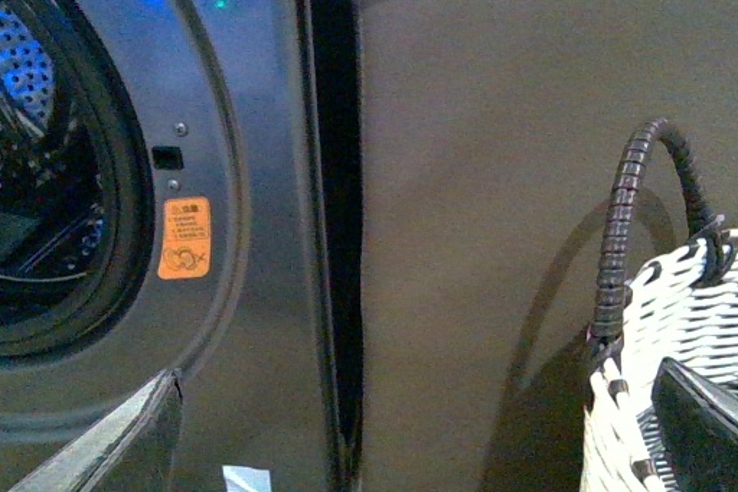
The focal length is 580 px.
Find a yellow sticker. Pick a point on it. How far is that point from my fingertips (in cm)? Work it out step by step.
Where the fingertips would meet: at (401, 378), depth ≈ 10.0 cm
Yellow sticker: at (185, 238), depth ≈ 38.4 cm
Forward = object depth - fingertip depth = 38.4 - 10.0 = 28.4 cm
Right of the fingertips ≈ -12.2 cm
Down from the fingertips ≈ -3.0 cm
Total distance = sqrt(forward^2 + right^2 + down^2) = sqrt(28.4^2 + (-12.2)^2 + (-3.0)^2) = 31.1 cm
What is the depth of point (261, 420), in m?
0.459
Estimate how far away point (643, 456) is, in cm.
18.6
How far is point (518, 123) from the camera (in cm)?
33.3
